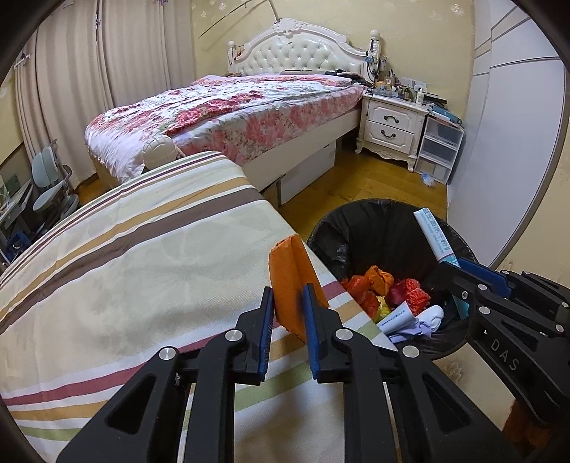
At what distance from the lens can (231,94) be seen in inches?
30.10

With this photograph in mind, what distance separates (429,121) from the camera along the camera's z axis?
124.3cm

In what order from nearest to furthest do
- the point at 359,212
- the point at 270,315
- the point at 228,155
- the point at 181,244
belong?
the point at 270,315, the point at 181,244, the point at 359,212, the point at 228,155

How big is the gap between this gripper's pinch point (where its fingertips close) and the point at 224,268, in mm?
67

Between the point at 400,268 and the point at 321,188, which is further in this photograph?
the point at 321,188

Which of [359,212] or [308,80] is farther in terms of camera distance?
[308,80]

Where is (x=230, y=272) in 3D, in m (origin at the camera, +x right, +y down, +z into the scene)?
(-0.046, 0.026, 0.168)

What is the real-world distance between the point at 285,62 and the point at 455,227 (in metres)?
2.239

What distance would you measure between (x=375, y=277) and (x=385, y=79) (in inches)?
78.01

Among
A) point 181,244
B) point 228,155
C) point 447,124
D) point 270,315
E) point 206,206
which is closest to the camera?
point 270,315

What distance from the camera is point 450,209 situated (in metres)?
1.127

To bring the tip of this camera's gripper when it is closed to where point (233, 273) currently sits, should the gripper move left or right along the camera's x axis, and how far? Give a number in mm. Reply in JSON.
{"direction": "left", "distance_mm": 43}

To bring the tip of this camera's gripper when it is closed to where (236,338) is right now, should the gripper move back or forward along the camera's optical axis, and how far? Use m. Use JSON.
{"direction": "back", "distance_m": 0.055}

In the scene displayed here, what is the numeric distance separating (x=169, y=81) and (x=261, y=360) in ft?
10.836

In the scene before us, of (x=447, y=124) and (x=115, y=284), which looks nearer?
(x=115, y=284)

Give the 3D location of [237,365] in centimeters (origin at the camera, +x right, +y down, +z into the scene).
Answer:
(-1.8, 4.4, 6.6)

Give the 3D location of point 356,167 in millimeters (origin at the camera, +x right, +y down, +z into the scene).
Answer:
(529, -565, 1584)

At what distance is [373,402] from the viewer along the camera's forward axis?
45 mm

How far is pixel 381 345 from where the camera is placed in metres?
0.127

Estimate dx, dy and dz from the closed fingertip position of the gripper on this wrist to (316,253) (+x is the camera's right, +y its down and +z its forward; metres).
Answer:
(0.036, -0.018, 0.148)

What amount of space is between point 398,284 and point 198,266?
11.63 inches

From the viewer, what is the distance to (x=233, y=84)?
1450 mm

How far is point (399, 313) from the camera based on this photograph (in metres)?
0.259

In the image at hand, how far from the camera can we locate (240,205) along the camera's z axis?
22.9 cm

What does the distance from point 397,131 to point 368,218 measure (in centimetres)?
153.3

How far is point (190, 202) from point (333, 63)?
7.209 ft

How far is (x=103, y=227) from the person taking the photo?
21.1cm
